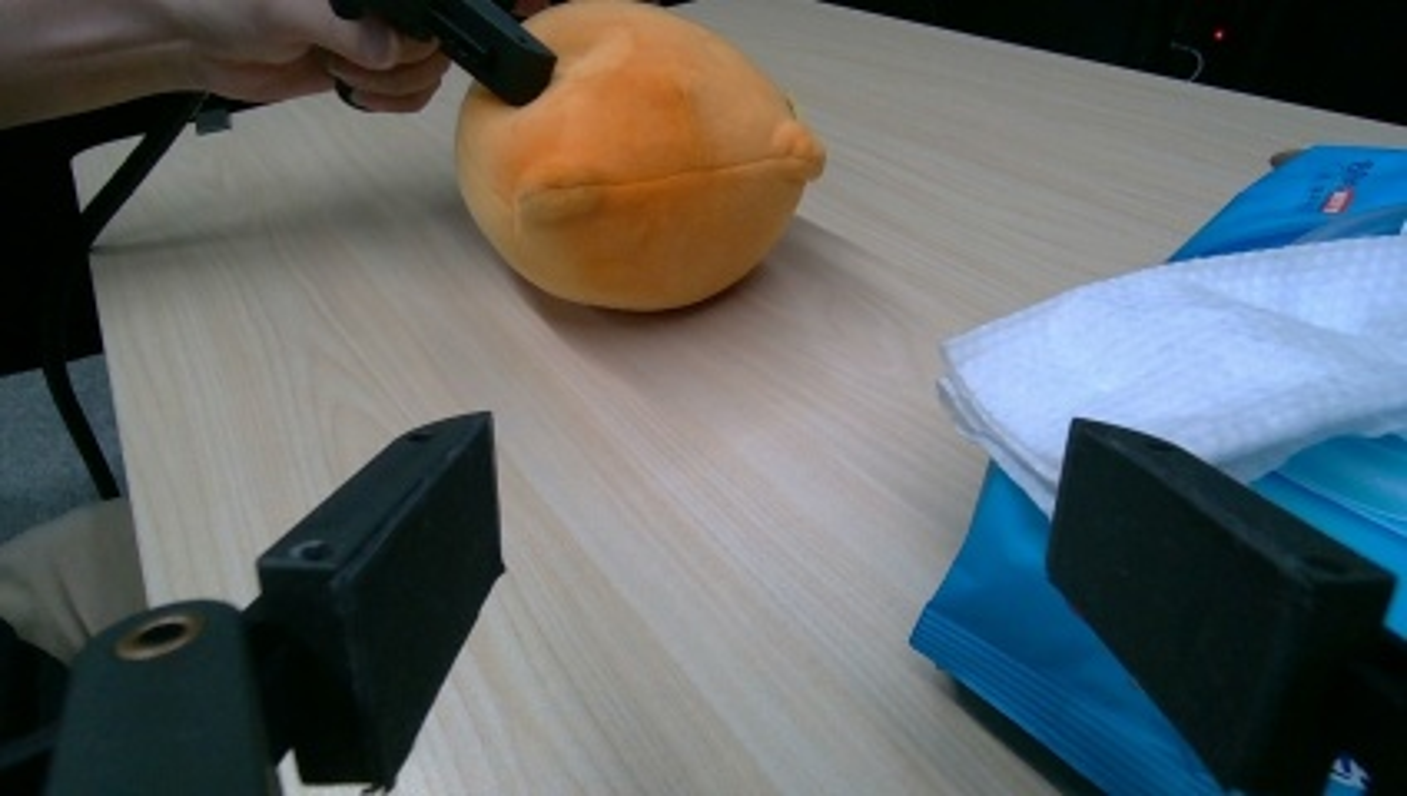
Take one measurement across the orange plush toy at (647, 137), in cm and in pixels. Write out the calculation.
Actual size ≈ 11.5 cm
Edges: (523, 277), (731, 45)
Size in pixels = √((731 - 523)² + (277 - 45)²) = 312 px
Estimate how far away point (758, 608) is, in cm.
18.8
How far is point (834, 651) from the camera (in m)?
0.177
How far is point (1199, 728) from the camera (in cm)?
7.0
